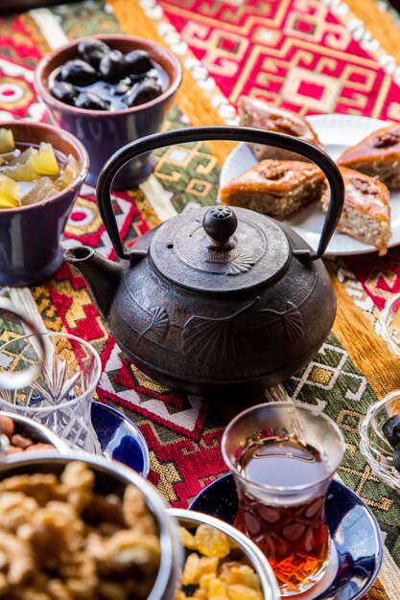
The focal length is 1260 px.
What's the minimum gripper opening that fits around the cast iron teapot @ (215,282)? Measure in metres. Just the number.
0.170
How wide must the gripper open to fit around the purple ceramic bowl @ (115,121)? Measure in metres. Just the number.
0.122
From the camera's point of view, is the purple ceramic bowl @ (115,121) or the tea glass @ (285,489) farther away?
purple ceramic bowl
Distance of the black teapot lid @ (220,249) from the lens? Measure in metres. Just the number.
0.783
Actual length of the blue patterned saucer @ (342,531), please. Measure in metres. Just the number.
0.109
